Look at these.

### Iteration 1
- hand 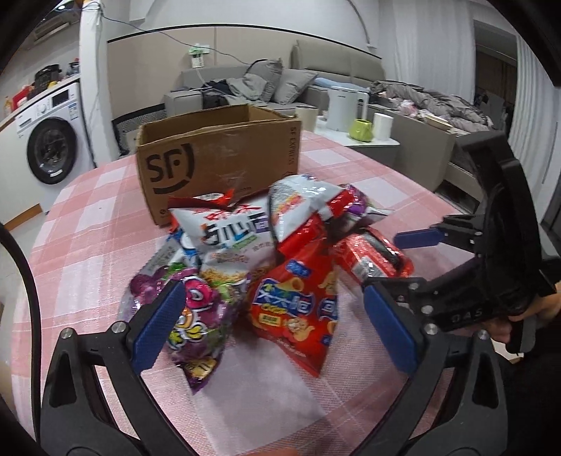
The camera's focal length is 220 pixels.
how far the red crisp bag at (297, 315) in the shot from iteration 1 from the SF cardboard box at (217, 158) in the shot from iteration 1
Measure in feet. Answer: 0.6 feet

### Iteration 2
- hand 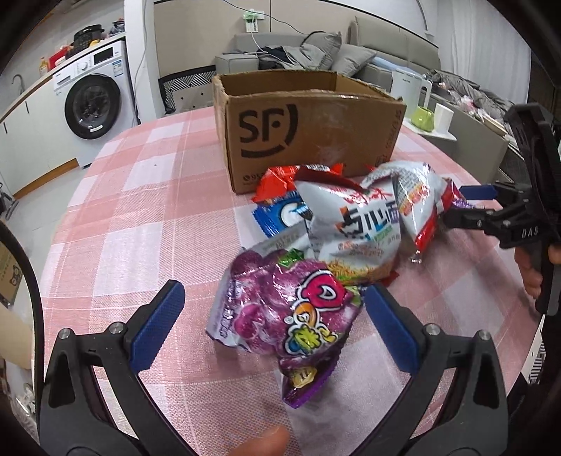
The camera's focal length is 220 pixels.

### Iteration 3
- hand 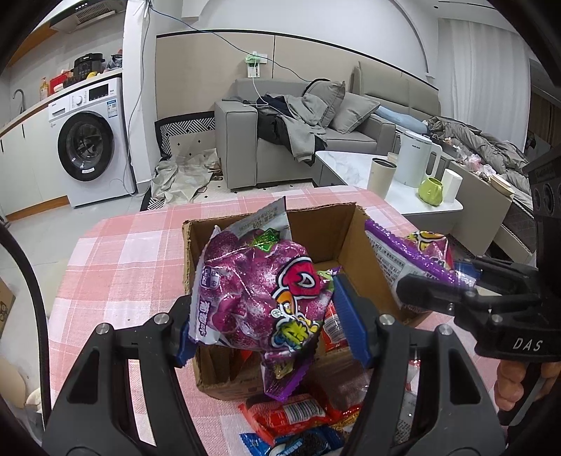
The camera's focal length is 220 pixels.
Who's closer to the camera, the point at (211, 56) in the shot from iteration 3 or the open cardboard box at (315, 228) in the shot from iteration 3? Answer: The open cardboard box at (315, 228) in the shot from iteration 3

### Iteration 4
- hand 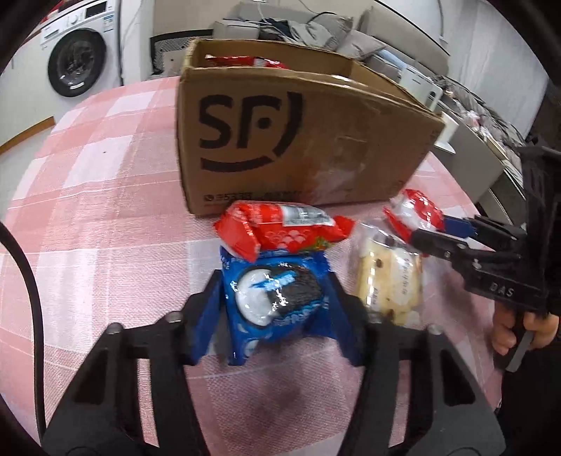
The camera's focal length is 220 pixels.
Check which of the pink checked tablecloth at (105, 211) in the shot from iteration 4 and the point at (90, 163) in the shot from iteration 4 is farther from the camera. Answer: The point at (90, 163) in the shot from iteration 4
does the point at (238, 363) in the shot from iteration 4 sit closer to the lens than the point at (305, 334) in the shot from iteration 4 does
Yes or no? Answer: Yes
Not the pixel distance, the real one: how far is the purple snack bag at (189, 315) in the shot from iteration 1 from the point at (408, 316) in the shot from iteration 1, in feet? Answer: 0.4 feet
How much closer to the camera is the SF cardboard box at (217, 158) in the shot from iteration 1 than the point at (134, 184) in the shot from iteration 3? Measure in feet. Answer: 4.6 feet
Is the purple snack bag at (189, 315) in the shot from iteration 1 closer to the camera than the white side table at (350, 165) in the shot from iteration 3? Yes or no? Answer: Yes
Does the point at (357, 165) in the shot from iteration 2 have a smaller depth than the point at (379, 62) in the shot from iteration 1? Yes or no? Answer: Yes
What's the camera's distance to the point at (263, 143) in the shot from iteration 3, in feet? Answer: 5.1 feet
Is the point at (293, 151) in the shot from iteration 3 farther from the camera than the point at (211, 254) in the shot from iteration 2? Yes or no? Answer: Yes
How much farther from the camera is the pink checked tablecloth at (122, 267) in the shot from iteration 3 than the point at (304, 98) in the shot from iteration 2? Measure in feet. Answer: 0.5 feet
